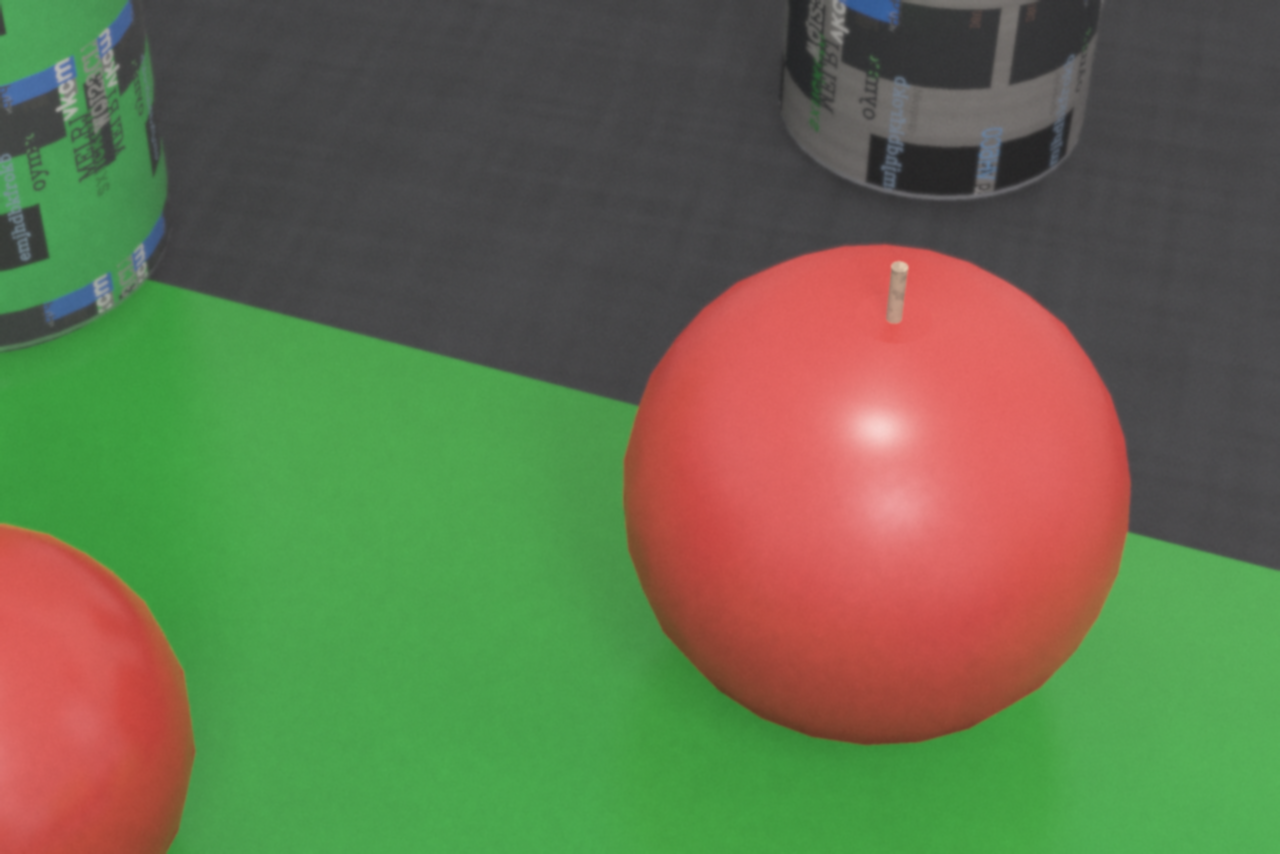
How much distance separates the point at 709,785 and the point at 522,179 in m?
0.167

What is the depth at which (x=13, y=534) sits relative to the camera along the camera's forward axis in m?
0.367

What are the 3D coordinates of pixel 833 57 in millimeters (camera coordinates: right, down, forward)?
(40, -75, 505)

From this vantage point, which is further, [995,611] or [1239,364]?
[1239,364]

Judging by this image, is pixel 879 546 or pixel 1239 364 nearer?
pixel 879 546

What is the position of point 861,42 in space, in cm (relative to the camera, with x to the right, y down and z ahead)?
(4.5, -7.7, 49.7)

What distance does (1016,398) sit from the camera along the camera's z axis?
1.223 feet

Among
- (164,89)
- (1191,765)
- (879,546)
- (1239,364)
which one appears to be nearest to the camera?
(879,546)

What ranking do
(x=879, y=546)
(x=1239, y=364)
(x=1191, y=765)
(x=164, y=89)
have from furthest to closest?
(x=164, y=89) → (x=1239, y=364) → (x=1191, y=765) → (x=879, y=546)

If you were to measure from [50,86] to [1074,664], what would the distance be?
8.23 inches

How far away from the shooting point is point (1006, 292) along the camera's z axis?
0.392 metres

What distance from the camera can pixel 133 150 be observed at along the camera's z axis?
473 millimetres

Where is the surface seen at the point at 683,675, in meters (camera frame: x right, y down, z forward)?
(0.007, 0.043, 0.425)

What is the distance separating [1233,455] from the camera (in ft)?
1.535

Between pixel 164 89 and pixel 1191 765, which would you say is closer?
pixel 1191 765

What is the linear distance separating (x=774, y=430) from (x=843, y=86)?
0.156 metres

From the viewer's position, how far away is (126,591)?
1.216ft

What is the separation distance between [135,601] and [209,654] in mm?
57

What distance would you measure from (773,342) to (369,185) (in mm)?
169

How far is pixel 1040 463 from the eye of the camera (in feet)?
1.216

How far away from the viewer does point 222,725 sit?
16.35 inches

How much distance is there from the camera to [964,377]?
14.62 inches

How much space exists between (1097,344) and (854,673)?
0.141m
